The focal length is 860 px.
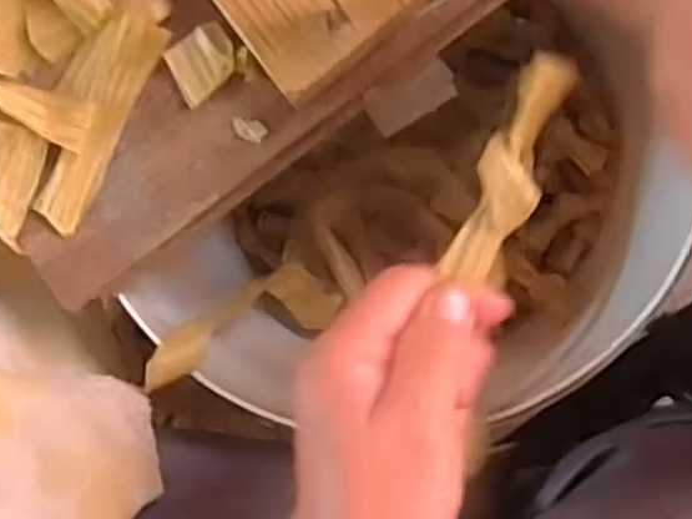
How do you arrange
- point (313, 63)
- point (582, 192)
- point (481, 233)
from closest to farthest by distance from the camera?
point (481, 233)
point (313, 63)
point (582, 192)

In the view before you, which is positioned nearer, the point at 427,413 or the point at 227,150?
the point at 427,413

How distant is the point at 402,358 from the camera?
0.937 ft

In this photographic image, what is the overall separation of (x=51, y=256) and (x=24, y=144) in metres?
0.052

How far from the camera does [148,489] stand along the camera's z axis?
0.387 meters

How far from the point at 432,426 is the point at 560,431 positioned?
0.251 meters

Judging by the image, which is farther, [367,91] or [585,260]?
[585,260]

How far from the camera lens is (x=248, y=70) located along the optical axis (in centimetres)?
37.6

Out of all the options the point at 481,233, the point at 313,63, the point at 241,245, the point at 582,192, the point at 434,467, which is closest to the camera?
the point at 434,467

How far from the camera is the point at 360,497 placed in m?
0.265

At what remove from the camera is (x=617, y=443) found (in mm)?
398

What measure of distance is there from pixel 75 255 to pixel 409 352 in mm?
180

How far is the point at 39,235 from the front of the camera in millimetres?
393

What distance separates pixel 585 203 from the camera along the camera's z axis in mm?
542

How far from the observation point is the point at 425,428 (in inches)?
10.62

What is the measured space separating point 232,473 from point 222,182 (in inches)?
5.63

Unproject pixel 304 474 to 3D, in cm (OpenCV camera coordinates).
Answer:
(-1.4, 7.2, 28.6)

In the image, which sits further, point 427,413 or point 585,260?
point 585,260

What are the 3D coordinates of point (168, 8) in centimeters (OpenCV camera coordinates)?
(-7.9, -11.2, 38.1)

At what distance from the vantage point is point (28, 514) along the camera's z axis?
1.216 feet

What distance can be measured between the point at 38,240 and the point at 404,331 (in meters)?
0.193

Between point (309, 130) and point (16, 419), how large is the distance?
181mm

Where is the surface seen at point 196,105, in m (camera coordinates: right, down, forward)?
(-0.066, -0.068, 0.379)
